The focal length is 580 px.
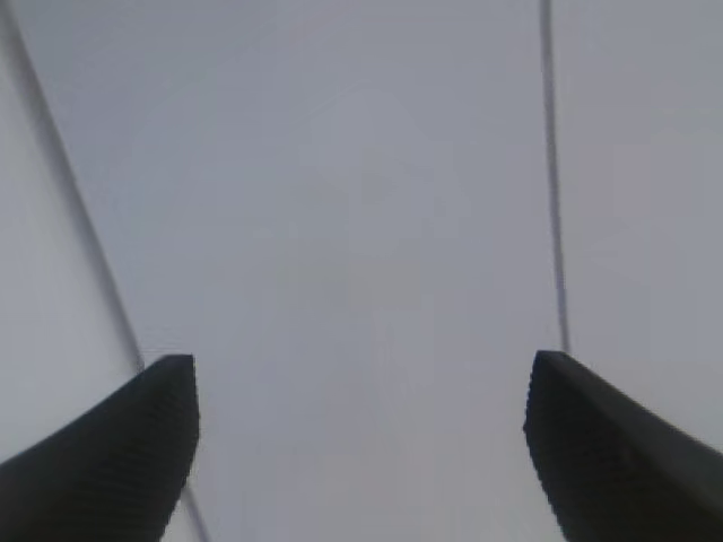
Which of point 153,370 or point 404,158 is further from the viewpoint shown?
point 404,158

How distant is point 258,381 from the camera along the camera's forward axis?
0.52 metres

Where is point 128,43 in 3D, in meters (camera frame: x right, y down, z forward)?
(-0.169, -0.150, 0.413)

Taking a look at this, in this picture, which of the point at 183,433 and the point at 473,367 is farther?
the point at 473,367

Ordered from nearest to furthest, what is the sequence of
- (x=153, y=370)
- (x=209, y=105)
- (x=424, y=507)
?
1. (x=153, y=370)
2. (x=209, y=105)
3. (x=424, y=507)

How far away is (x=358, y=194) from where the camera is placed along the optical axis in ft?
1.50

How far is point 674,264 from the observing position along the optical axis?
0.48m

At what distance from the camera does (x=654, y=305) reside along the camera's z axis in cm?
49.2

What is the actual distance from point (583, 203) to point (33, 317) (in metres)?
0.43

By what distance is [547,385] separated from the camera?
0.11 meters

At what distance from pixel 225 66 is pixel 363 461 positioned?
36.7 cm

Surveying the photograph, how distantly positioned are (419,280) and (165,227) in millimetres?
209

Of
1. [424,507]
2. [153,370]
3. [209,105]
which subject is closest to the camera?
[153,370]

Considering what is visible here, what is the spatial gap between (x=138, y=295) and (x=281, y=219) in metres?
0.14

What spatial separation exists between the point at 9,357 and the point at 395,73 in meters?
0.35

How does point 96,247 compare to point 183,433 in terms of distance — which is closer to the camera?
point 183,433

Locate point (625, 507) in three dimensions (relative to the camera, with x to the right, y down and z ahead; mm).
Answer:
(37, 36, 85)

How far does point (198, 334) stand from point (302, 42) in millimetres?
255

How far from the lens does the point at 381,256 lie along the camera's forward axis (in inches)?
18.73

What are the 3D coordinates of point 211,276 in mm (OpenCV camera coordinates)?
(-129, 16, 480)

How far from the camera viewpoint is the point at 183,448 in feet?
0.37

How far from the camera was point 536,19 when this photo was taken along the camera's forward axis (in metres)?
0.41

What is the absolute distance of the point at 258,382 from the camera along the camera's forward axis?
51.8 centimetres
